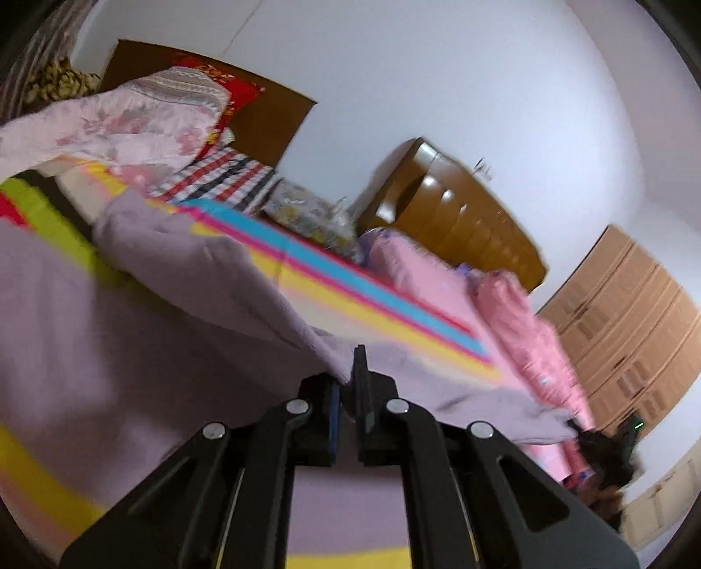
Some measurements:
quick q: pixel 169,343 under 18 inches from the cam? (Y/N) Y.
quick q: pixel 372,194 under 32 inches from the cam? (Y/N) N.
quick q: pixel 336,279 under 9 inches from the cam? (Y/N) N.
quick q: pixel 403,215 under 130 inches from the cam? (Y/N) Y.
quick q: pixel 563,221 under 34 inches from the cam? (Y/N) N.
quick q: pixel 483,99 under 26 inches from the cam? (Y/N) N.
